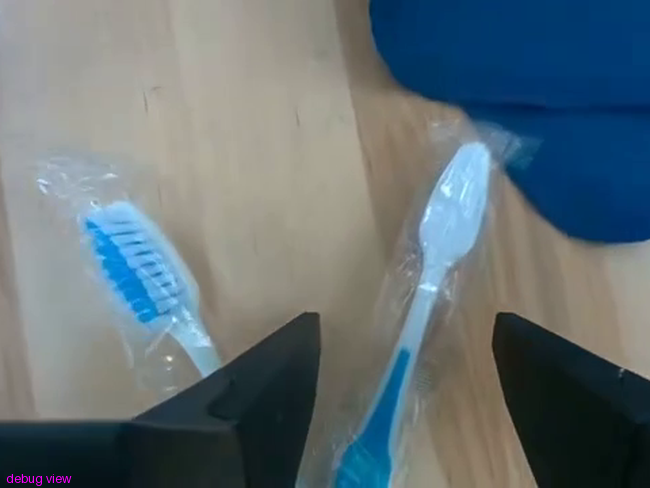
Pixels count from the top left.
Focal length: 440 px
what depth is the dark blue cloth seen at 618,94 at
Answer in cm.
12.9 cm
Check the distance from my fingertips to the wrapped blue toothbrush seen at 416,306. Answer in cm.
0.8 cm
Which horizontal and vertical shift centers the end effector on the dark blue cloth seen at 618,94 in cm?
right 6.2 cm, then up 5.4 cm
